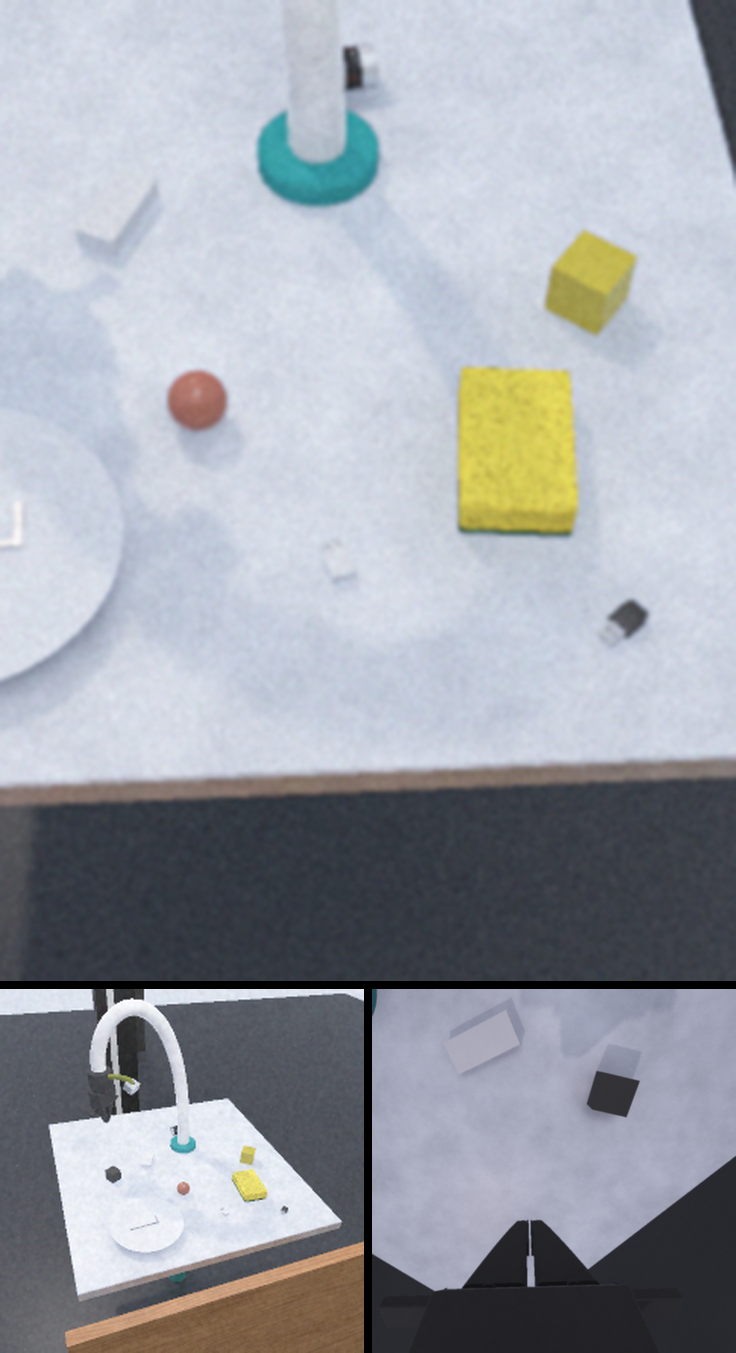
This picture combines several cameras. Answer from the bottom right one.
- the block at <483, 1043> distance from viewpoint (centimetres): 23.5
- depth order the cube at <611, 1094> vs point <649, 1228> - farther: point <649, 1228>
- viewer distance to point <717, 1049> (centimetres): 26.5
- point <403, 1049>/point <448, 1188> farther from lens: point <448, 1188>
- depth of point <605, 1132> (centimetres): 29.2
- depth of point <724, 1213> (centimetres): 124.8
